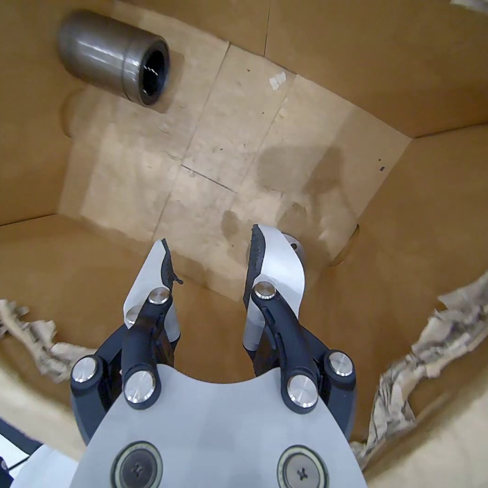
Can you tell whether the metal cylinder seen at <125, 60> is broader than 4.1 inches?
No.

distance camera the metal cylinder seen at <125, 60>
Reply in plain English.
I'd estimate 6.0 inches.

